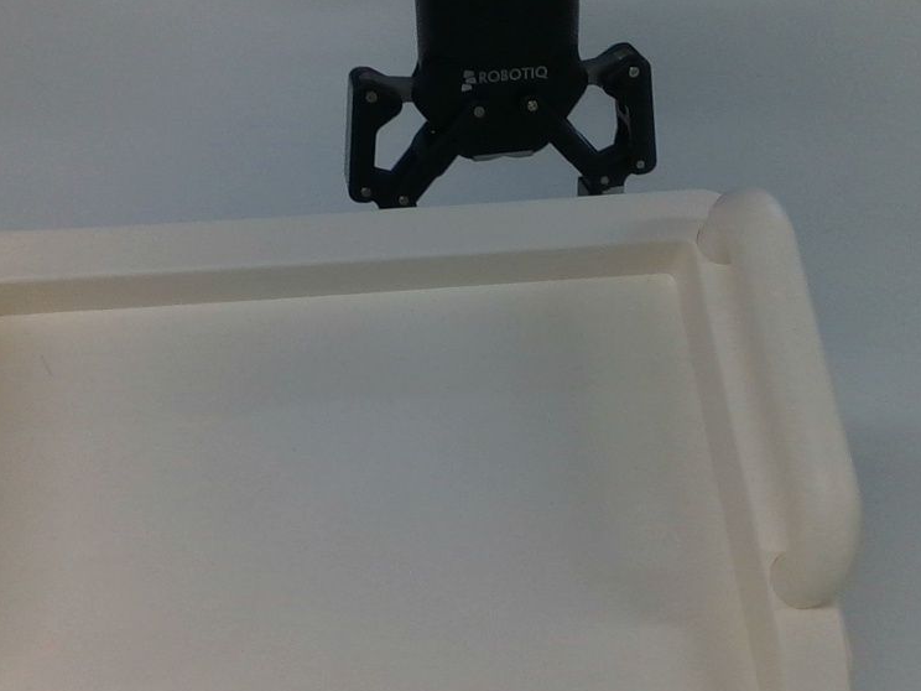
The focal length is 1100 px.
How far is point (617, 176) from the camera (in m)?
0.546
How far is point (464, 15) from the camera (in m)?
0.471
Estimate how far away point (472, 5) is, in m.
0.468
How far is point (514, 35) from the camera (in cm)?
47.3
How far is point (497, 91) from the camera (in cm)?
51.1
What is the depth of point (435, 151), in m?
0.516
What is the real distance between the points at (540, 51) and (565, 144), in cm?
5.8
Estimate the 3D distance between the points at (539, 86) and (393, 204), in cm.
8.9
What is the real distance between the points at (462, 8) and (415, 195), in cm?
9.7
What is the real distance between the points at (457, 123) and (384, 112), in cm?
3.4
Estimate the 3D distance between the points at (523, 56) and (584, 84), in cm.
5.1
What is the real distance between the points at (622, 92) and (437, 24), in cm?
9.8
